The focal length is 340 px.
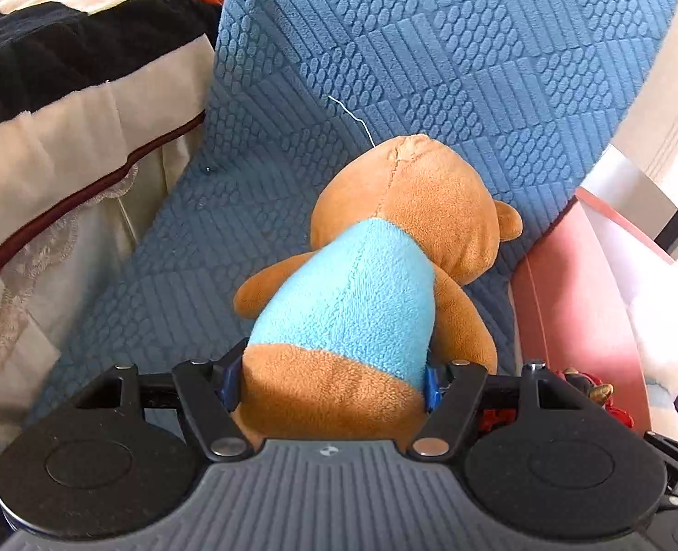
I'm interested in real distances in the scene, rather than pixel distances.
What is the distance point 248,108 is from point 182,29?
0.352ft

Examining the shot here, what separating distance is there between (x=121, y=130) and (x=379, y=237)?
0.22 m

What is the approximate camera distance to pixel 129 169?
0.828 feet

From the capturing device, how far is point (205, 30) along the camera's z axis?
25.9 centimetres

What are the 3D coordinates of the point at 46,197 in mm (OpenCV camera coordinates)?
(-187, -49, 158)

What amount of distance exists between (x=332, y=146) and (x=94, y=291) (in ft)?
0.84

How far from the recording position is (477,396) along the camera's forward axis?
0.264ft

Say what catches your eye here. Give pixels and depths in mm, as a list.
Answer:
- blue cover [422,68]: 243 mm
- bear [366,289]: 125 mm

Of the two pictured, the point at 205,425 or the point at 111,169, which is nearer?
the point at 205,425

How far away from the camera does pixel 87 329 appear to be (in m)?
0.21

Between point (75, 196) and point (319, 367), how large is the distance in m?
0.22

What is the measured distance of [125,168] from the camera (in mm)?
236

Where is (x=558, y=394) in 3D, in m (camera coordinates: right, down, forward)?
(0.061, 0.033, 0.078)

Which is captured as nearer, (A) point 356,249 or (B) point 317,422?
(B) point 317,422

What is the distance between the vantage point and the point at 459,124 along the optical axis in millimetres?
273

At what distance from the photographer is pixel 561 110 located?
0.753 feet

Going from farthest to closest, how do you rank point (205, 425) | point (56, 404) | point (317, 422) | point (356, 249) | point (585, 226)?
point (585, 226), point (56, 404), point (356, 249), point (317, 422), point (205, 425)

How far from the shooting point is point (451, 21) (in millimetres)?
207
